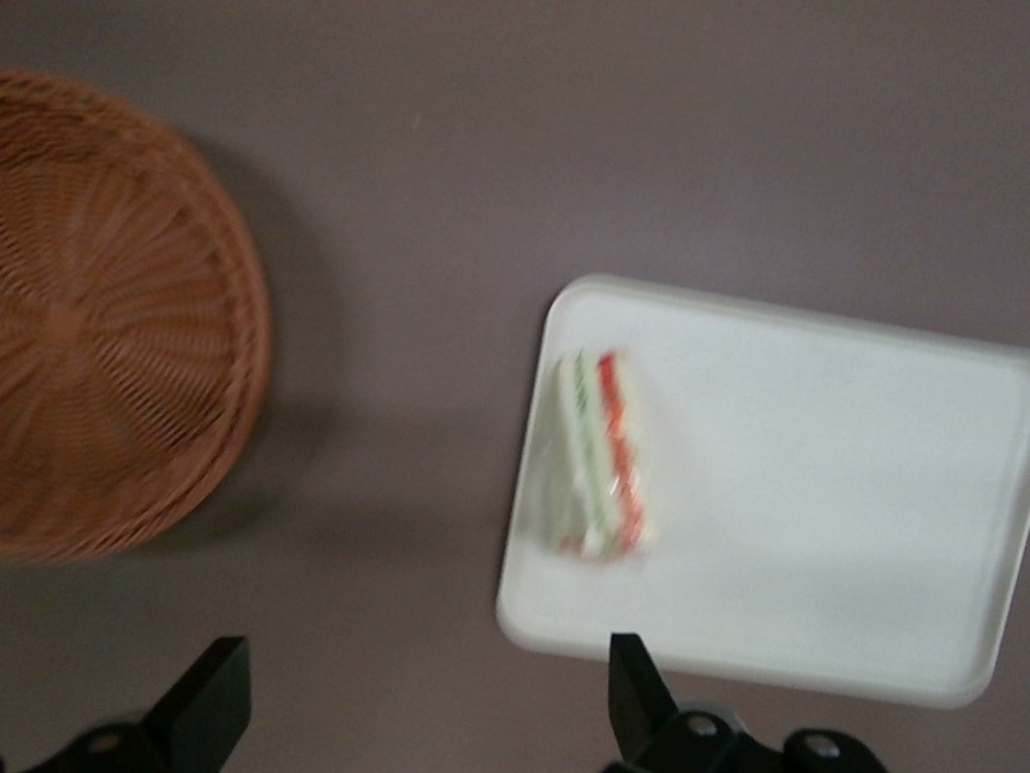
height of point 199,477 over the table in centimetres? 3.9 centimeters
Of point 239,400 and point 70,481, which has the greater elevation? Point 239,400
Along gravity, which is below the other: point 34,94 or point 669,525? Point 669,525
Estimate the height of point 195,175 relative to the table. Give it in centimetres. 5.4 centimeters
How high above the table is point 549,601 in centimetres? 0.0 centimeters
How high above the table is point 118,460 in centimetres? 1.6 centimeters
